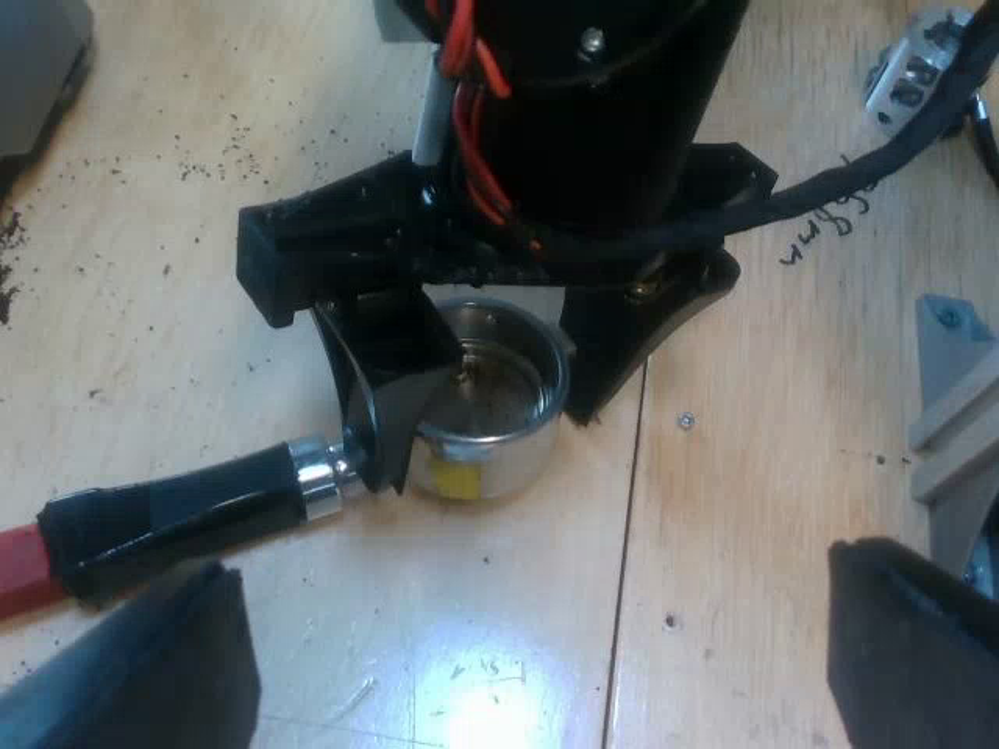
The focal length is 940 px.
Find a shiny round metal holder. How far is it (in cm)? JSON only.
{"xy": [523, 445], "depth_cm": 28.0}
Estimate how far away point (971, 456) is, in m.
0.293
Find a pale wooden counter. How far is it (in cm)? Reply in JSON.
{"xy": [751, 468], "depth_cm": 32.5}
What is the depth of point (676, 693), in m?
0.288
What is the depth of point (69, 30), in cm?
35.6
